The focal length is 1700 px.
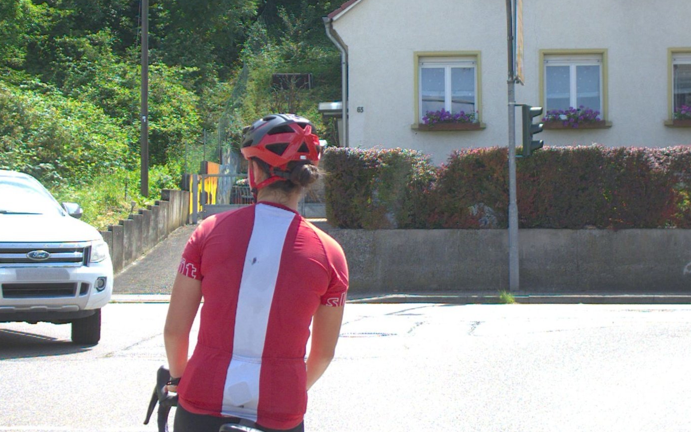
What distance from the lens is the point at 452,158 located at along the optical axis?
35.0m

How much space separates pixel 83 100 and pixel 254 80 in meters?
13.2

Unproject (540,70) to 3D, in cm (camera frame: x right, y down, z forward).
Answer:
(398, -295, 3492)

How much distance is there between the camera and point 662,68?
3479 cm

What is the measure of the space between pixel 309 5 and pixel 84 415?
54541mm

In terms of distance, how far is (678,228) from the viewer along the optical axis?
1163 inches

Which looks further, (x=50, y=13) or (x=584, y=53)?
(x=50, y=13)

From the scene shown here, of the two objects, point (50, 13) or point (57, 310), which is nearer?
point (57, 310)

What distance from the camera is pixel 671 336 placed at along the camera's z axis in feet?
59.7

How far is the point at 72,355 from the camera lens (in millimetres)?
15690

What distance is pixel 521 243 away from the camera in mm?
29620

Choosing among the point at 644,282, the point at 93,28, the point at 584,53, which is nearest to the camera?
the point at 644,282

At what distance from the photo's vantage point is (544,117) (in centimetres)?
2918

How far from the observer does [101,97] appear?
47.0 metres

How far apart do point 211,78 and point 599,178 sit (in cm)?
2460

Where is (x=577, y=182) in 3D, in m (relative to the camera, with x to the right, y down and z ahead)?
(3.99, -0.56, 29.44)

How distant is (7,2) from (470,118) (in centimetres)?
1581

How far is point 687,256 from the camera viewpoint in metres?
29.4

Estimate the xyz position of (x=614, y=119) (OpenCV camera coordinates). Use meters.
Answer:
(5.42, -1.94, 34.56)

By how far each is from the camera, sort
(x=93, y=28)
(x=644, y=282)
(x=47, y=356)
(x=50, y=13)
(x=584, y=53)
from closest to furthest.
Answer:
(x=47, y=356), (x=644, y=282), (x=584, y=53), (x=50, y=13), (x=93, y=28)

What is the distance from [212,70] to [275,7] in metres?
11.7

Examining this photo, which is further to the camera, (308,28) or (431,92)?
(308,28)

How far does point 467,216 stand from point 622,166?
2.78 m
